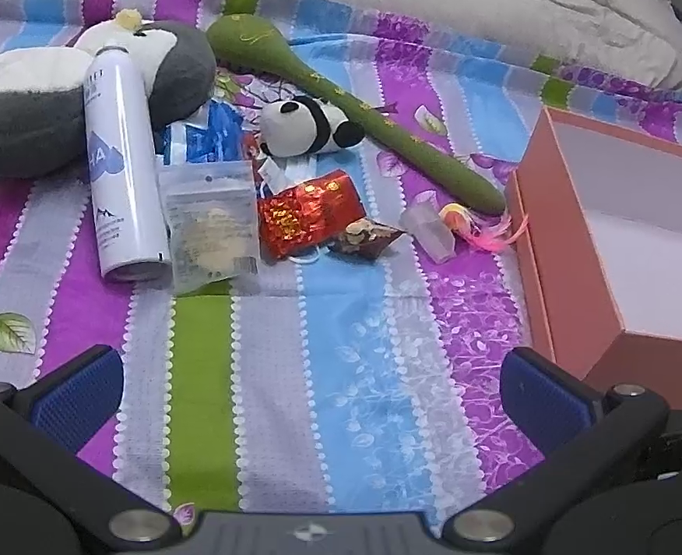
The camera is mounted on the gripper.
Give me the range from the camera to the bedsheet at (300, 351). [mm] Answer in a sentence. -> In this image, the depth of the bedsheet at (300, 351) is roughly 447 millimetres.
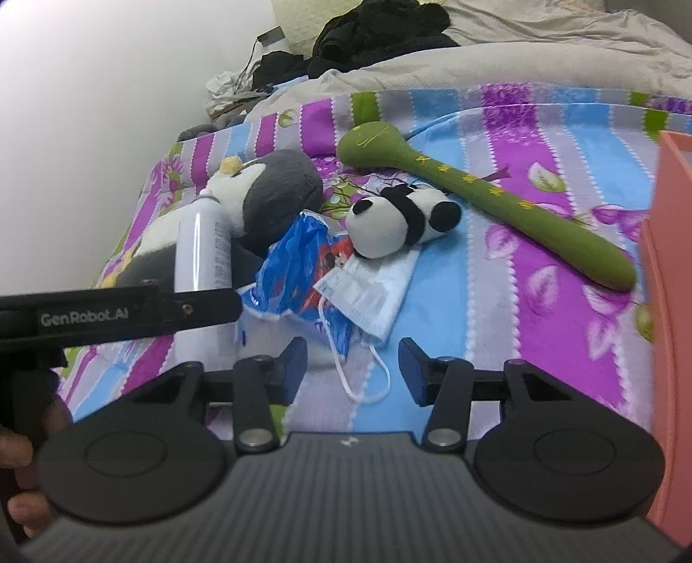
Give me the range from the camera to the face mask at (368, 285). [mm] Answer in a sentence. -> In this image, the depth of the face mask at (368, 285) is roughly 279 millimetres.
